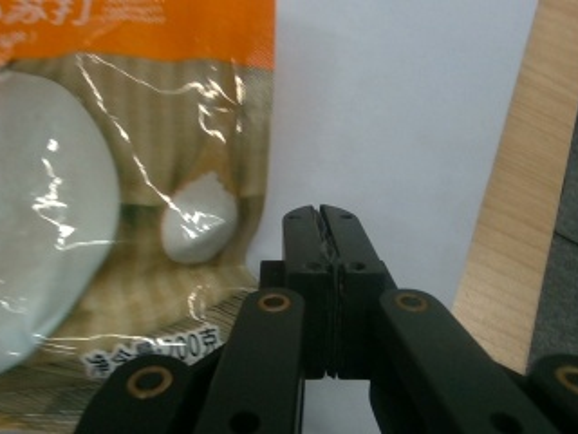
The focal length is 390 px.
**Question:** Camera-to-bag located at x=35, y=198 range? A rough figure will do.
**Answer:** Around 4 inches.

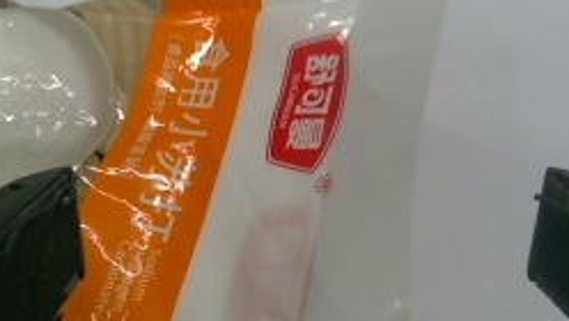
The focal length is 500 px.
**Question:** Camera-to-bag located at x=200, y=173 range? A rough figure will do.
**Answer:** Around 7 inches.

